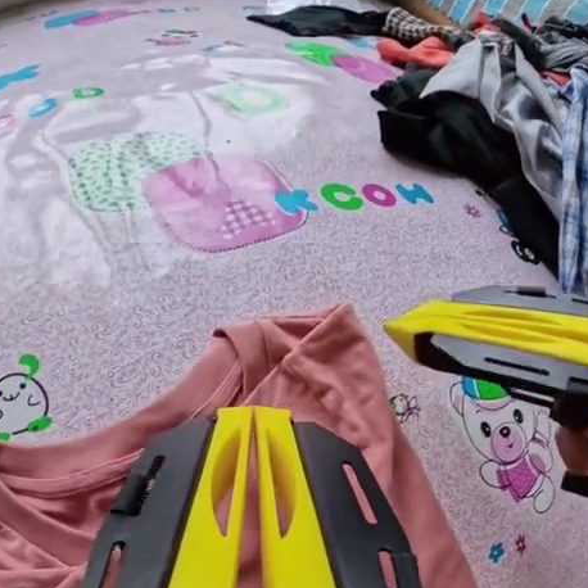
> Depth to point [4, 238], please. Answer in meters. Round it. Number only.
0.26
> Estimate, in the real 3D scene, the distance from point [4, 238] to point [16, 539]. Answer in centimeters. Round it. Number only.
25
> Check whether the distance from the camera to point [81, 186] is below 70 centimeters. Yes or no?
Yes
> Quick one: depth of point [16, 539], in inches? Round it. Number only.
5
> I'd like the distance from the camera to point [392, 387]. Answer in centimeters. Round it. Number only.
26
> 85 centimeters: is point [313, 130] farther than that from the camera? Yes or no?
No
